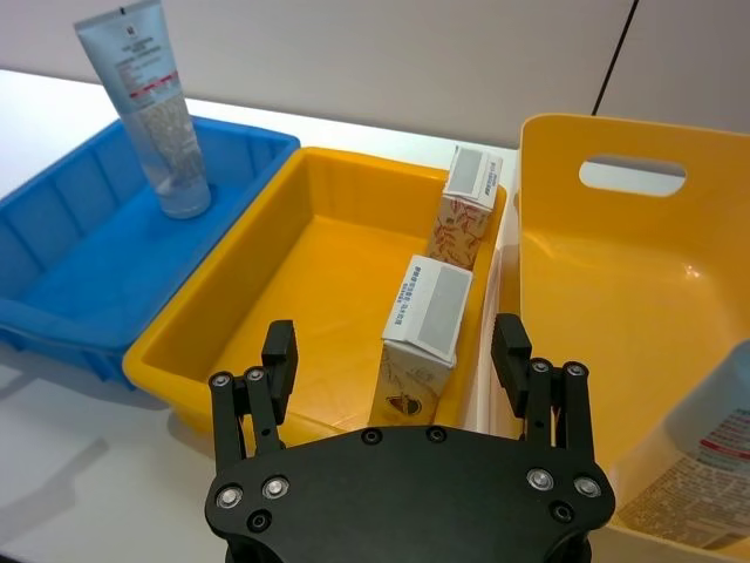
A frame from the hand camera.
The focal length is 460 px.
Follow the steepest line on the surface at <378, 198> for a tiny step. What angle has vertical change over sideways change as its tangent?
89 deg
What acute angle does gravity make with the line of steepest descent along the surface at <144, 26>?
14 deg
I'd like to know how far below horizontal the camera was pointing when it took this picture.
47 deg
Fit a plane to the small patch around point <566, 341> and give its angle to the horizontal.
2 deg
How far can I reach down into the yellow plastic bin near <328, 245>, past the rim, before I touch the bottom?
6.9 centimetres
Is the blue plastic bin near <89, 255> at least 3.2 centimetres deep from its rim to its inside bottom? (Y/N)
Y
